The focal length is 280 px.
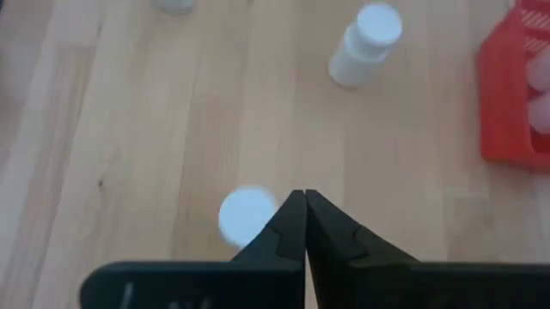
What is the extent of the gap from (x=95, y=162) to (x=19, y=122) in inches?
2.93

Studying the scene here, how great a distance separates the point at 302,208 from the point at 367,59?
183 millimetres

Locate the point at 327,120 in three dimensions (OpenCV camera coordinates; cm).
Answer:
(5.0, -3.2, 25.9)

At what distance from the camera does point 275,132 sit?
252 millimetres

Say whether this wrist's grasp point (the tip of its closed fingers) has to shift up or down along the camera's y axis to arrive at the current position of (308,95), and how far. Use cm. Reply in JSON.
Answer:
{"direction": "up", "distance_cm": 7.4}

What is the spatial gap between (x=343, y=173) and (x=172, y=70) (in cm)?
18.3

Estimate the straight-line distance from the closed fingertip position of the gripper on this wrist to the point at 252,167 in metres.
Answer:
0.137

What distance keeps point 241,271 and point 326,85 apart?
25.3 centimetres

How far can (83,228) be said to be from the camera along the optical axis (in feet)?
0.713

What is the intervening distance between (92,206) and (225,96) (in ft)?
0.471

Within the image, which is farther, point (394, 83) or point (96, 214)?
point (394, 83)

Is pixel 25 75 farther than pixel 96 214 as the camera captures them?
Yes

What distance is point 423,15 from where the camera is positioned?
29.8cm

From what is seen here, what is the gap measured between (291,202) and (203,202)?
0.531 feet

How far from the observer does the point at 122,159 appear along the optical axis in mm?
233

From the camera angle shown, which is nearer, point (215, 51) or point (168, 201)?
point (168, 201)

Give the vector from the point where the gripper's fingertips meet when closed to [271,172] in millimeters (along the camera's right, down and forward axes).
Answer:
(-13, -2, 134)

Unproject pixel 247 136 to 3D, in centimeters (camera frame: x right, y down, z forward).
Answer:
(-2.5, -1.7, 24.8)

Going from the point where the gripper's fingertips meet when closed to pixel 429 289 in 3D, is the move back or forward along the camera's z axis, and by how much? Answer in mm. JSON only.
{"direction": "back", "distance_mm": 75}

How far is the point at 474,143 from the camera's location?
0.883ft

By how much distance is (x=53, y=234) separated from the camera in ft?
0.703

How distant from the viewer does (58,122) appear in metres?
0.234

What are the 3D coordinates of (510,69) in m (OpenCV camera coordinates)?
(0.215, -0.077, 0.250)

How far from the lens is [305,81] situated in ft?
0.872

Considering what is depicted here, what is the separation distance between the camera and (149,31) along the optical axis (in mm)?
262
